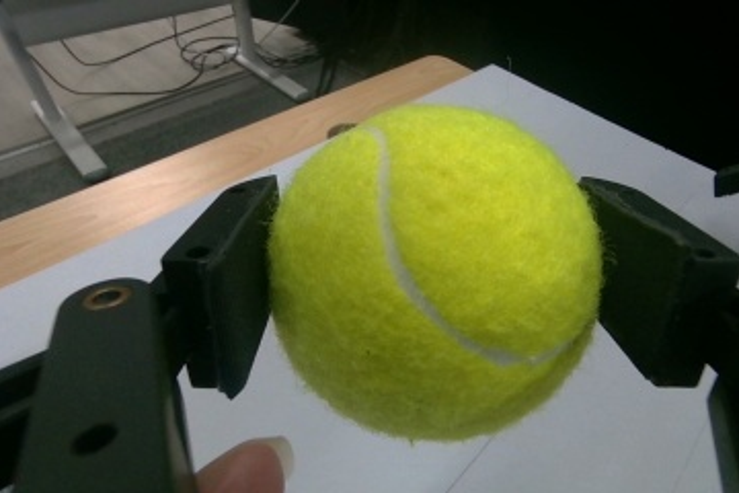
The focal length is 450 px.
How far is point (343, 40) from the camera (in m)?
1.871
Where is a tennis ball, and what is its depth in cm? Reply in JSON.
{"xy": [436, 241], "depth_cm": 7.5}
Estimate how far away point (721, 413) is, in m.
0.074
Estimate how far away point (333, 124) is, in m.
0.523
